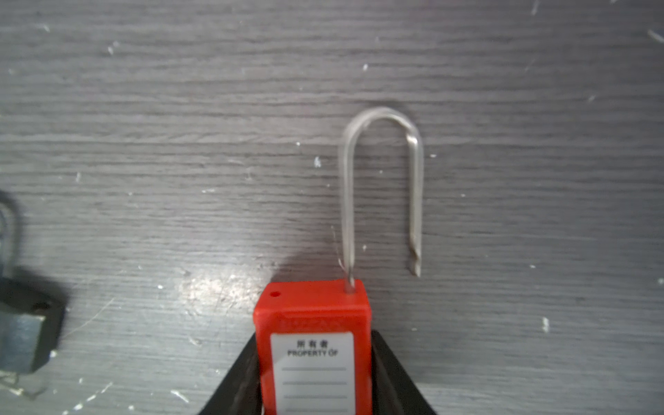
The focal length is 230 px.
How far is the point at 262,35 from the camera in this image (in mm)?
80

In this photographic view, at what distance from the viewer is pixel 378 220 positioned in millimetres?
89

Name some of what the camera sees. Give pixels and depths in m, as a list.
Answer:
- table [144, 144]: 0.088 m
- red padlock [311, 309]: 0.074 m

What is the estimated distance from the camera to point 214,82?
83mm

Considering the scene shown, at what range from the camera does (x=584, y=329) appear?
3.63 inches

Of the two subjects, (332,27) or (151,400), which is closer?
(332,27)

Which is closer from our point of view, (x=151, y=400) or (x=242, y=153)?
(x=242, y=153)

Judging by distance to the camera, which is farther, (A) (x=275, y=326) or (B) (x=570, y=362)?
(B) (x=570, y=362)

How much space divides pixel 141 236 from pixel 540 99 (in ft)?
0.509

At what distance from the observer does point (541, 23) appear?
7.6 centimetres

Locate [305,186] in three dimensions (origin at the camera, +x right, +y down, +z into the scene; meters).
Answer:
(-0.005, -0.008, 0.088)

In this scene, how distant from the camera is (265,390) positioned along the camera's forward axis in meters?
0.069

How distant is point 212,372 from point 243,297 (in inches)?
1.50

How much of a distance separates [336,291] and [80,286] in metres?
0.110

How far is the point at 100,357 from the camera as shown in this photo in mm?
105

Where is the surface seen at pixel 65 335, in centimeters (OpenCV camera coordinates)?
(-11.3, 5.3, 10.4)

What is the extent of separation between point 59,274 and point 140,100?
0.260 ft

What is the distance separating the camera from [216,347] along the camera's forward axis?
10.2cm
